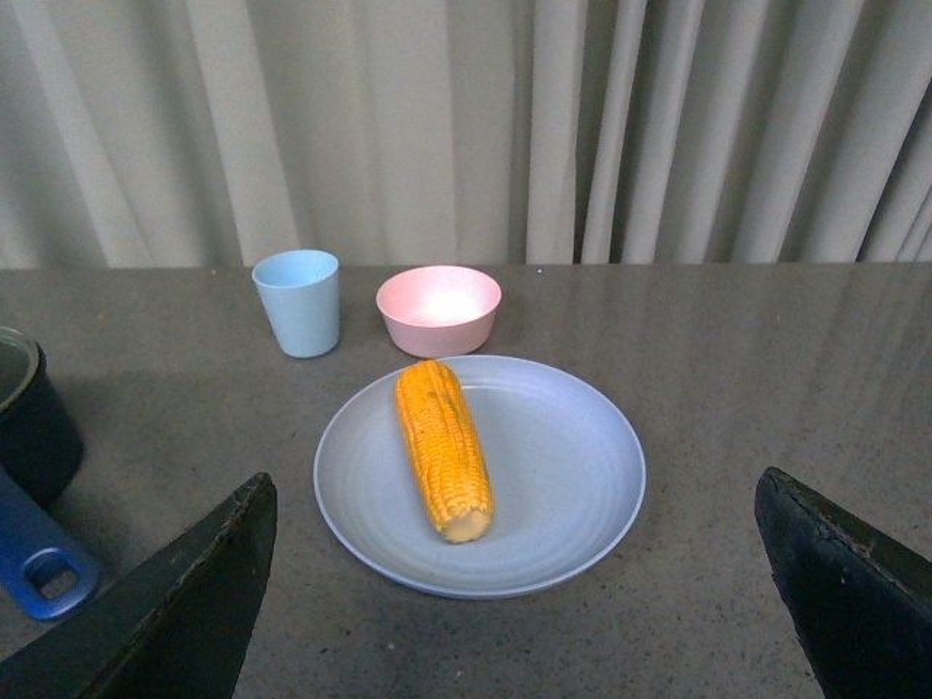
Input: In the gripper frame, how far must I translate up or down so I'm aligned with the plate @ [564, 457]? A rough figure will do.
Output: down: 204 millimetres
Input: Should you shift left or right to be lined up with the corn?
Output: left
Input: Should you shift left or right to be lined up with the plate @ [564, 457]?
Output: right
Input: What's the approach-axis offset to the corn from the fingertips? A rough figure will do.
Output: about 222 millimetres
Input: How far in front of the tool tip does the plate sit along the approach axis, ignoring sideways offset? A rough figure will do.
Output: about 251 millimetres
